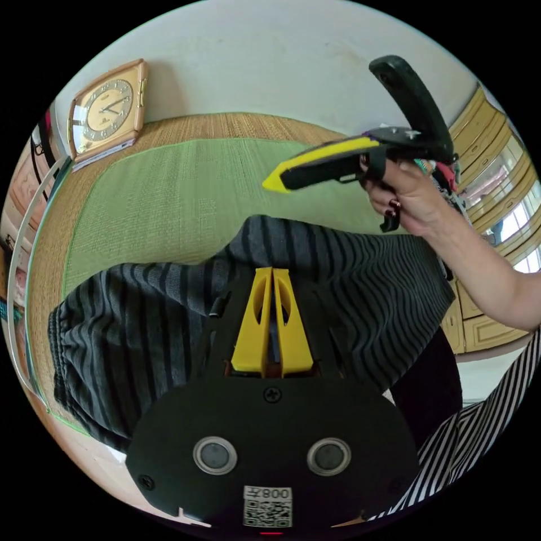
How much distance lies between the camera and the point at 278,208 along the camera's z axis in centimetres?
32.1

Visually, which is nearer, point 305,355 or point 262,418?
point 262,418

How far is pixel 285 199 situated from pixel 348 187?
0.250 m

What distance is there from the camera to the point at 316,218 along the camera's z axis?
0.342m

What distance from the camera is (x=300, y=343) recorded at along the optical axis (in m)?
0.071

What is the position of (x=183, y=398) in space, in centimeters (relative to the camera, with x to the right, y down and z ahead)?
(-3.4, 4.6, 4.3)

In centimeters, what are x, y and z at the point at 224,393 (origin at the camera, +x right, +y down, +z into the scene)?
(-1.8, 4.3, 4.7)

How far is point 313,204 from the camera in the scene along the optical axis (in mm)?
355

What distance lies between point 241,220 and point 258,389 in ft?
0.943

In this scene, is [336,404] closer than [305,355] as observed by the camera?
Yes

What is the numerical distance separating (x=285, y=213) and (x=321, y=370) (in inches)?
12.38

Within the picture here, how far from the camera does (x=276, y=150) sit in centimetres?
39.2

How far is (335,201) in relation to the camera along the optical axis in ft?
1.252

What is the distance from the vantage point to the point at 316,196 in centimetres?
36.7

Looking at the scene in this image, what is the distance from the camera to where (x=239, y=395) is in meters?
0.046

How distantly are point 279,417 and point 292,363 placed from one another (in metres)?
0.026

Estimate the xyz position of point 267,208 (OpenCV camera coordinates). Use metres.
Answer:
(-0.013, -0.144, 0.314)

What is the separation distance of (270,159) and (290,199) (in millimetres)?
158

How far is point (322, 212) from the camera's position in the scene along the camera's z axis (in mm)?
354

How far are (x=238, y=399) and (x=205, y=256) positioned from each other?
0.236m
